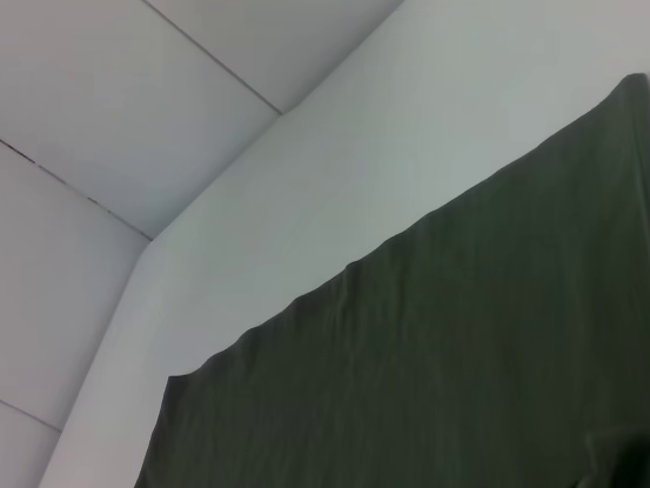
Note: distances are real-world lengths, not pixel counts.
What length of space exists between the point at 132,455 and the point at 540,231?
1.630 feet

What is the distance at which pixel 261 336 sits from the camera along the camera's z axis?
0.634 meters

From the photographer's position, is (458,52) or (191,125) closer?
(458,52)

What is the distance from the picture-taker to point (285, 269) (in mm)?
682

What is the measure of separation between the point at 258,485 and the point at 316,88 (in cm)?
61.1

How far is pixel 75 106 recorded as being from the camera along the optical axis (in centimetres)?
108.9

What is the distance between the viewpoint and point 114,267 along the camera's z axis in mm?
1204

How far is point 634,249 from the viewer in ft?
1.126

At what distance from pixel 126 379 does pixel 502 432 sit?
644 millimetres

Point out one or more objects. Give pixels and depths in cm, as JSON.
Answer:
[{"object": "tiled floor", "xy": [85, 71], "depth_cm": 103.8}, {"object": "shirt", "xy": [471, 366], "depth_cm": 38.7}]

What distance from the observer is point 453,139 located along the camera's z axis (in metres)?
0.563

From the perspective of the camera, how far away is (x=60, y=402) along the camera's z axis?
1.032 m

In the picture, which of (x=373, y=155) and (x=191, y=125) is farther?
(x=191, y=125)

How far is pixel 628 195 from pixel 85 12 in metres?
0.819

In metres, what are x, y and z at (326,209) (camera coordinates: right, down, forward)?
(0.001, -0.033, 0.688)

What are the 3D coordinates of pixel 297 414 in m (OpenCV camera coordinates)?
(-0.019, 0.120, 0.505)

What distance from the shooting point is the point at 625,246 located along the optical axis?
0.349 meters

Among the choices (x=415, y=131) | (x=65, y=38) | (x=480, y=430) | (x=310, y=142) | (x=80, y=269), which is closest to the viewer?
(x=480, y=430)
